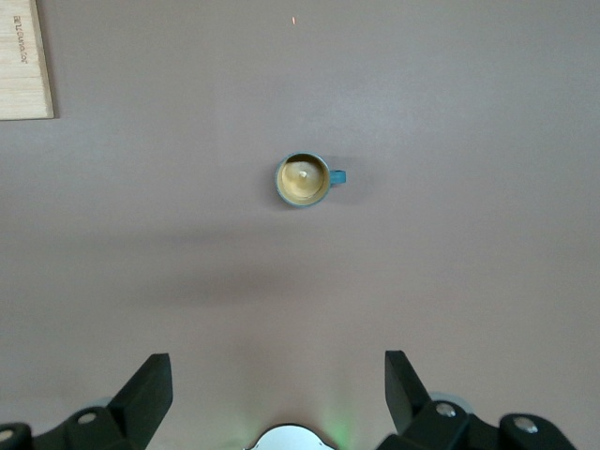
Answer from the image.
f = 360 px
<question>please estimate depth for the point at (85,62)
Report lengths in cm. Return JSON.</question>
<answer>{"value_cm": 59.5}</answer>
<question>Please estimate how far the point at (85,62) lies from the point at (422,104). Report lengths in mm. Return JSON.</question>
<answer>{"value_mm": 562}</answer>
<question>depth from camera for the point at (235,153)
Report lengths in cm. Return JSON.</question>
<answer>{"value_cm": 61.6}</answer>
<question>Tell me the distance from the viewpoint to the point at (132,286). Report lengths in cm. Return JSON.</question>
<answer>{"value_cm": 65.9}</answer>
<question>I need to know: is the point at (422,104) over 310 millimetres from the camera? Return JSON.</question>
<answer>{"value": true}</answer>
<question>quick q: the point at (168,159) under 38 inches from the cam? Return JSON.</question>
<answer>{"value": true}</answer>
